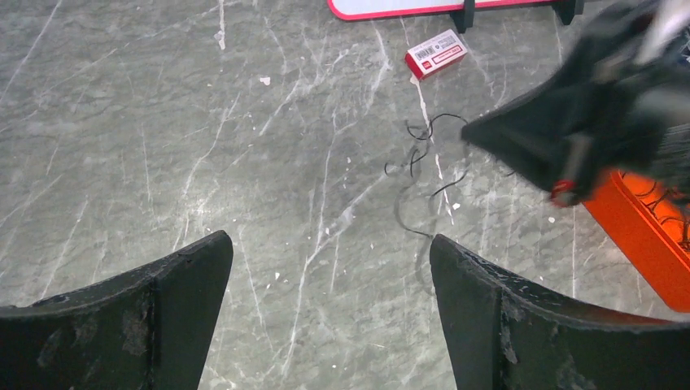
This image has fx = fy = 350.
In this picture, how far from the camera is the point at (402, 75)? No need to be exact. 17 inches.
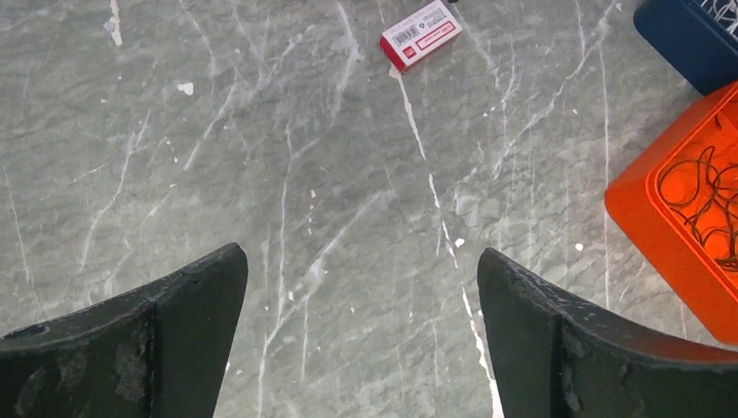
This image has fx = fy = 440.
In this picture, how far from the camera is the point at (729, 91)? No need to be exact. 15 inches.
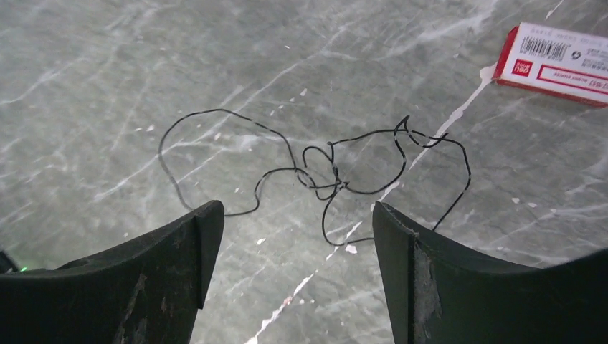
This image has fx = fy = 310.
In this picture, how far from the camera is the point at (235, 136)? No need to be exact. 10 inches.
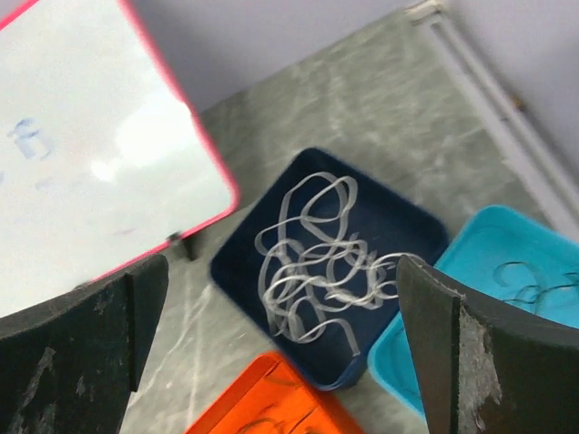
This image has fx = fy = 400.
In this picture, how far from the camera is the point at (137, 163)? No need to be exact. 18 inches.
